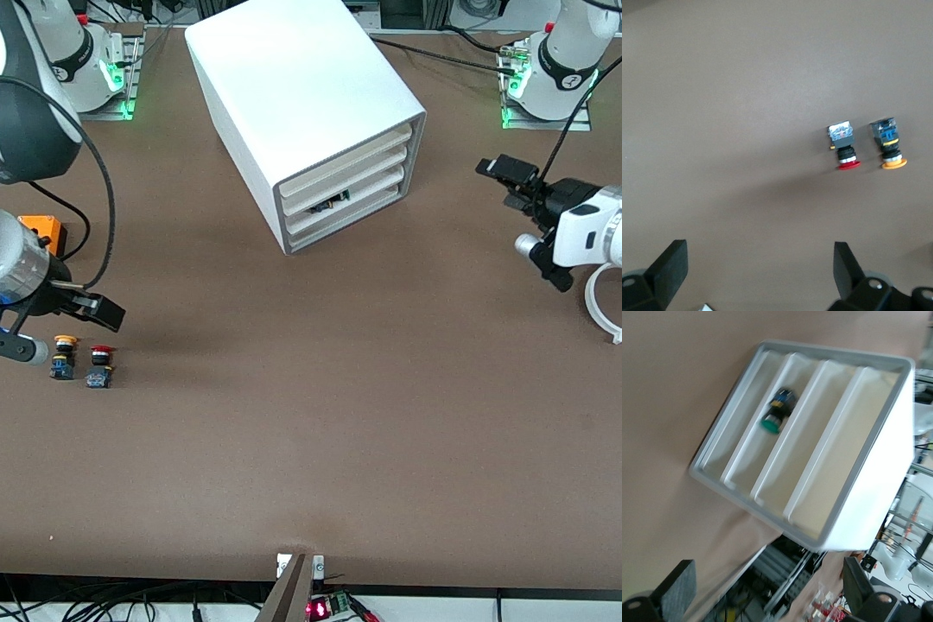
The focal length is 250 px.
How far is the spot at pixel (774, 502) from where the picture was taken? (Unit: centimetres) A rough figure will do.
Answer:
The spot at pixel (774, 502) sits about 39 cm away.
How far away from the viewer does the green mushroom cap @ (776, 413) sit? (Unit: centimetres) A rough figure will do.
Answer:
Depth: 44 cm.
Need depth of the spot at pixel (694, 392) from the camera. (Unit: centimetres) A rough figure will do.
Answer:
42 cm, roughly.
distance from camera to the spot at pixel (731, 407)? (Unit: centimetres) A rough figure will do.
Answer:
47 cm, roughly.
